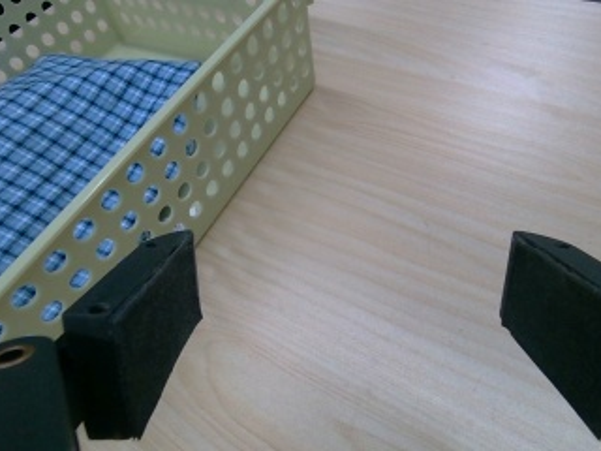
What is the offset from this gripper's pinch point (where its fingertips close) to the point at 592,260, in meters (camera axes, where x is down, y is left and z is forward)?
(0.000, -0.046, -0.033)

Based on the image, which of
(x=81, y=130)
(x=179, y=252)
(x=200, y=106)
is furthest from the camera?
(x=81, y=130)

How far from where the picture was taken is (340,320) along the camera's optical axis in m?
0.193

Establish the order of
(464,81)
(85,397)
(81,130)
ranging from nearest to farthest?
(85,397) → (81,130) → (464,81)

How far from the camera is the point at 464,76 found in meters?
0.269

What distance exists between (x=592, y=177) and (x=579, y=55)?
4.15 inches

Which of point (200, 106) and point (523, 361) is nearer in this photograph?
point (523, 361)

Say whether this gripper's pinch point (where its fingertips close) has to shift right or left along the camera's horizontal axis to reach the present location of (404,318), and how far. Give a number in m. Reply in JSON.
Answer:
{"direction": "right", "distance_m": 0.036}

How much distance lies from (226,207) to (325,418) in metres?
0.127

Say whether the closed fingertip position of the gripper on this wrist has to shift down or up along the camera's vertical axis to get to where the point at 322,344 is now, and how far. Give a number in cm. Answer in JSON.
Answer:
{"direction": "down", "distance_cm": 4.9}

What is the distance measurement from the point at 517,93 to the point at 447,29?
8.2cm

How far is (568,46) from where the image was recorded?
270 mm

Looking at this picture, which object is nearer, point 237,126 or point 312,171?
point 237,126

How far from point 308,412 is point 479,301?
0.302 ft

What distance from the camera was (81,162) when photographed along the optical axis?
0.234 metres

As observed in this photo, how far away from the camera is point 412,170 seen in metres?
0.234

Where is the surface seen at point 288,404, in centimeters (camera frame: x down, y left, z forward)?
(7.8, 0.5, 17.7)

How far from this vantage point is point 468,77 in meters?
0.268

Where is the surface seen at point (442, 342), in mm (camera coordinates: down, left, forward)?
(52, -63, 180)

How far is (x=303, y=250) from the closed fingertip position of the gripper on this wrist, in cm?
10.6

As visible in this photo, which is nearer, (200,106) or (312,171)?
(200,106)

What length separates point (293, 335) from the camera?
0.634 feet

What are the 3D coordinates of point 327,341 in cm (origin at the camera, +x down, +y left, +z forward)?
(5.4, -1.3, 18.9)

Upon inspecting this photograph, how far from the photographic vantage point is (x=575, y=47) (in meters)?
0.268

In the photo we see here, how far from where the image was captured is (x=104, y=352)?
64 millimetres

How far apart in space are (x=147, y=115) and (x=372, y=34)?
0.586ft

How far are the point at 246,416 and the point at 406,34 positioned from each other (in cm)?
27.9
